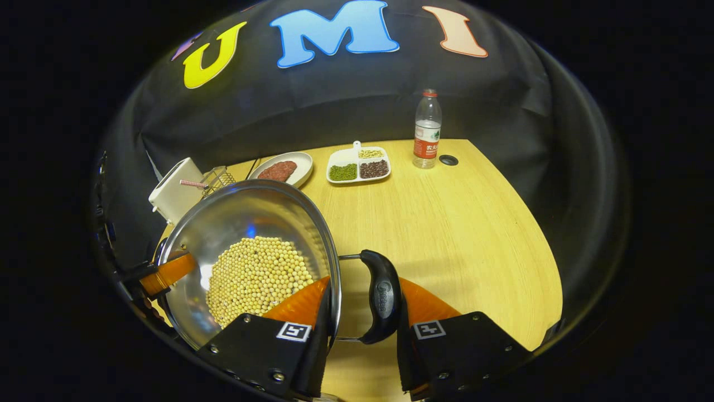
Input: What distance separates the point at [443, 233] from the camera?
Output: Approx. 28.3 centimeters
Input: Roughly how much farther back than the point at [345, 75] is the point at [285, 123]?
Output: Approx. 12.2 centimeters
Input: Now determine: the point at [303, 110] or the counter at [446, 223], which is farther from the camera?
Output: The point at [303, 110]
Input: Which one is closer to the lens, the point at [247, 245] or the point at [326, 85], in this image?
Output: The point at [247, 245]
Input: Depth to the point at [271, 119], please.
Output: Approx. 47.3 centimeters
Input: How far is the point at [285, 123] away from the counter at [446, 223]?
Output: Approx. 55.5 centimeters
